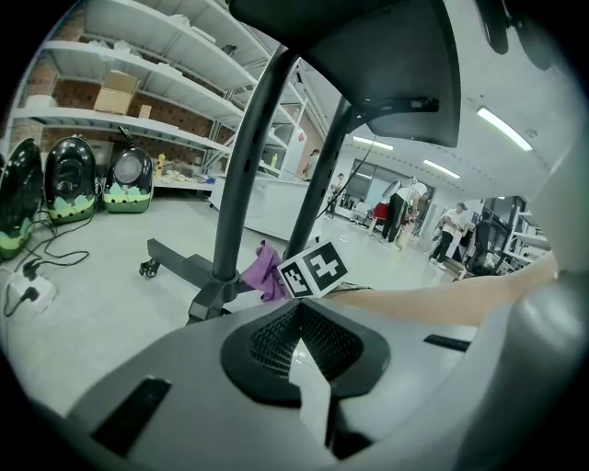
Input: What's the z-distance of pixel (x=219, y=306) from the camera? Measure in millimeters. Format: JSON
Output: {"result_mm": 231}
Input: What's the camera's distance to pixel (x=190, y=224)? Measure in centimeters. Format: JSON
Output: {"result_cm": 73.9}
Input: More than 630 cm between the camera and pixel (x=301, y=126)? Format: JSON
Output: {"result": false}
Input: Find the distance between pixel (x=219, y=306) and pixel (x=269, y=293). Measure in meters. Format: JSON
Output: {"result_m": 0.112}
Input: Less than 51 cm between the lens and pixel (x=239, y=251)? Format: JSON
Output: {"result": false}
